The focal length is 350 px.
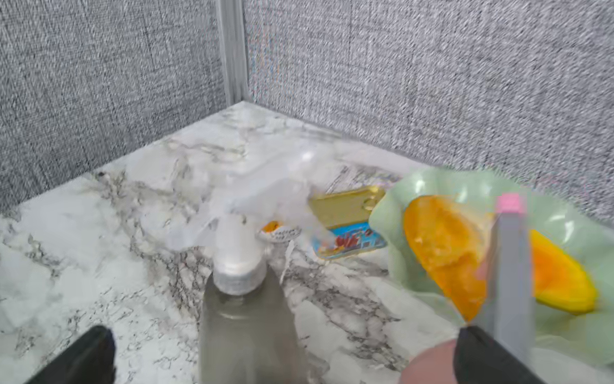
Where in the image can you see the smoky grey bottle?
[254, 362]

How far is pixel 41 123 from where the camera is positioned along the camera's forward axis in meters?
0.538

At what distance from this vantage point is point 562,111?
0.473 metres

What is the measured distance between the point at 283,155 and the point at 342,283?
272 mm

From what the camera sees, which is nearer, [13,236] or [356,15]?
[13,236]

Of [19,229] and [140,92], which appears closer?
[19,229]

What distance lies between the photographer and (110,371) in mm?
99

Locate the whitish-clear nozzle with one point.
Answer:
(254, 213)

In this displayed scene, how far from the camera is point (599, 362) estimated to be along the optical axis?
0.959ft

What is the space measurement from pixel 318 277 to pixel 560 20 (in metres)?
0.412

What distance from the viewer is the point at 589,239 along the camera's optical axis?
0.386 meters

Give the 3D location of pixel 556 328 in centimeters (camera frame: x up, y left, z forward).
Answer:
(-10.9, -21.8, 33.8)

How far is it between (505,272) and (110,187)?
542 mm

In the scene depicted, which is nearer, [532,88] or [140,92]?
[532,88]

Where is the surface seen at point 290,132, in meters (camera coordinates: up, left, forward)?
(0.109, 0.034, 0.666)

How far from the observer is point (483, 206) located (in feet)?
1.442

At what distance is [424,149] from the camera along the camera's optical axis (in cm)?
61.6

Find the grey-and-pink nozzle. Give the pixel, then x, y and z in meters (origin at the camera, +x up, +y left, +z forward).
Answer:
[508,280], at (-0.038, -0.094, 0.178)

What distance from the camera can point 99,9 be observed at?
21.36 inches

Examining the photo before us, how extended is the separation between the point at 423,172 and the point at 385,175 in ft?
0.377
